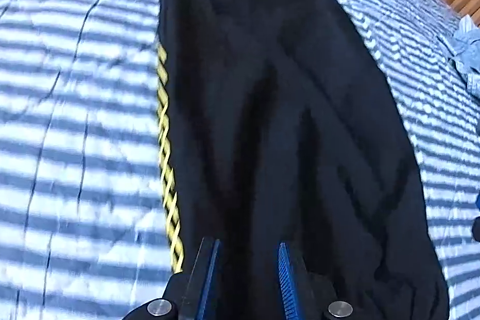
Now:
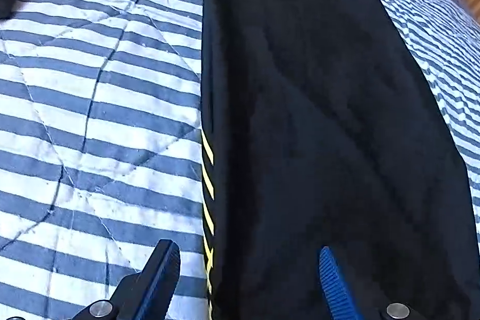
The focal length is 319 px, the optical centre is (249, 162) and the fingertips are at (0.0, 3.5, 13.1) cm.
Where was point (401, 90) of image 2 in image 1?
[333, 35]
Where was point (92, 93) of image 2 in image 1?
[79, 33]
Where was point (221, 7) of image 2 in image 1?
out of view
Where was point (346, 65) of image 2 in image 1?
[283, 17]
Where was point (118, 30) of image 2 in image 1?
out of view
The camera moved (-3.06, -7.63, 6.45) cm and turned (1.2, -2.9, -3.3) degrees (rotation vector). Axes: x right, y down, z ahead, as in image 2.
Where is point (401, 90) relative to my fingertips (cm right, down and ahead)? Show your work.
In image 1: (333, 35)
Lens distortion: too large to triangulate
Depth ~ 27.9 cm
Right of the camera ~ 14.7 cm
Down from the camera ~ -7.0 cm
Offset = (right, down, depth) - fingertips = (14.7, -7.0, 27.9) - (0.0, 3.5, 13.1) = (14.7, -10.5, 14.8) cm
Would the fingertips close on that exact spot? no
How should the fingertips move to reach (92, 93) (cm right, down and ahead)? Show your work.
In image 1: (79, 33)
Lens distortion: too large to triangulate
Depth ~ 17.4 cm
Right of the camera ~ -9.6 cm
Down from the camera ~ -4.2 cm
Offset = (right, down, depth) - fingertips = (-9.6, -4.2, 17.4) - (0.0, 3.5, 13.1) = (-9.6, -7.7, 4.3) cm
Would the fingertips close on that exact spot? no
